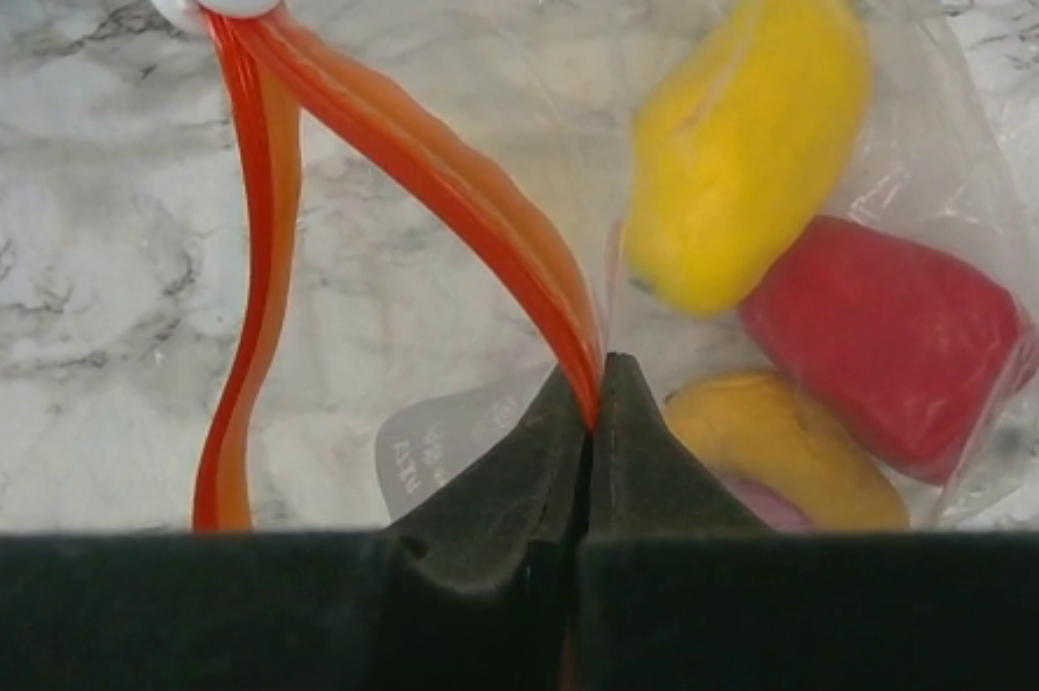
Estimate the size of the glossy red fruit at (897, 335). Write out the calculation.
Real span: about 8.1 cm
Endpoints: (792, 247), (992, 415)
Span in pixels = sqrt((992 - 792)^2 + (415 - 247)^2) = 261 px
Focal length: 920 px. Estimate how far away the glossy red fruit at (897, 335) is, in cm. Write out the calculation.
Distance from the camera = focal length * real span / span in pixels = 920 * 8.1 / 261 = 28.6 cm
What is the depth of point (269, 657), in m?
0.031
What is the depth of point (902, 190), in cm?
33.2
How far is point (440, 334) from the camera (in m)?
0.352
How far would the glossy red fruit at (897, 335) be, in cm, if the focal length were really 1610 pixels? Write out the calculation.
Distance from the camera = focal length * real span / span in pixels = 1610 * 8.1 / 261 = 50.0 cm
